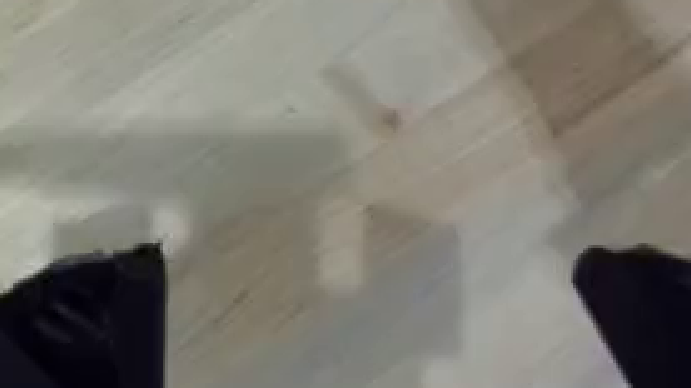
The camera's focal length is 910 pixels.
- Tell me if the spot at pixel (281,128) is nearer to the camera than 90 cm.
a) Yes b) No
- a
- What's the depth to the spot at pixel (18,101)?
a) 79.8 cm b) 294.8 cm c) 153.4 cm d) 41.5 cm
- d
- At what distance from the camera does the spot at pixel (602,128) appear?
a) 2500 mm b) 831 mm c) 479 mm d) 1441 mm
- c
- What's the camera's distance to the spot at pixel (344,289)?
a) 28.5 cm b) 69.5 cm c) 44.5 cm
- c
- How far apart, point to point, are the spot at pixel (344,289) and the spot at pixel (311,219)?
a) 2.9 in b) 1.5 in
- b
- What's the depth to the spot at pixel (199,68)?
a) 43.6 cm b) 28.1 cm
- a
